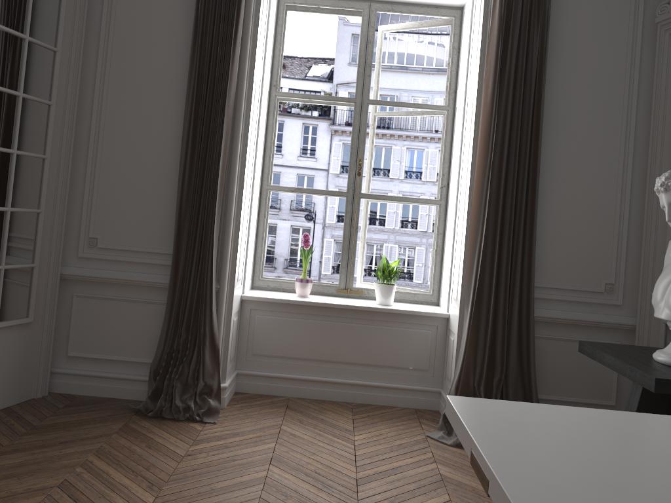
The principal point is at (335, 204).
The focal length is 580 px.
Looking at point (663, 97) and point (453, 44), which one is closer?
point (663, 97)

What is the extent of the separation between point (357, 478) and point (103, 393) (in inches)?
72.5

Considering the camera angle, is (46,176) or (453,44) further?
(453,44)

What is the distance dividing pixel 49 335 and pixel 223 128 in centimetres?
172

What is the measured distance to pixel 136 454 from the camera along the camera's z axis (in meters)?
2.95

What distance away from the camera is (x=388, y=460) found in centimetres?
314

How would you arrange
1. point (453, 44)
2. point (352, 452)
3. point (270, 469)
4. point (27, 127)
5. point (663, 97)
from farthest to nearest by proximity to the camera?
point (453, 44)
point (663, 97)
point (27, 127)
point (352, 452)
point (270, 469)

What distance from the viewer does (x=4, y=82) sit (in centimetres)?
324

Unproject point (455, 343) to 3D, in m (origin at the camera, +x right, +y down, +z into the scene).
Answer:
(0.79, 0.91, 3.80)

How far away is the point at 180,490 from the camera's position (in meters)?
2.60

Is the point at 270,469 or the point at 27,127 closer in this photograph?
the point at 270,469

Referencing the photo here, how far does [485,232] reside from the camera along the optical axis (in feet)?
12.1

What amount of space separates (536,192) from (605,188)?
469 millimetres

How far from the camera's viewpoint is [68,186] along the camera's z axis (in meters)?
3.73

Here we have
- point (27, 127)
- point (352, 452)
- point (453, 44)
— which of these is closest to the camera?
point (352, 452)

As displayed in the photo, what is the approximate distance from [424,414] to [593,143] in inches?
84.6

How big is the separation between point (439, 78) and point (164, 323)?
4964 millimetres

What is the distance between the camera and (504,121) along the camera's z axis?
3667mm

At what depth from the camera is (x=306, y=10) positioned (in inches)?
184

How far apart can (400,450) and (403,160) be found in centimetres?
453

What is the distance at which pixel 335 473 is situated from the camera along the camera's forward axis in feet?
9.57

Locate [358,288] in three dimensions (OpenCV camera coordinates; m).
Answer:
(0.18, 0.65, 4.45)

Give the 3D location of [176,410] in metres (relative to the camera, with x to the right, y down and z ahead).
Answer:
(-0.95, 1.24, 3.48)
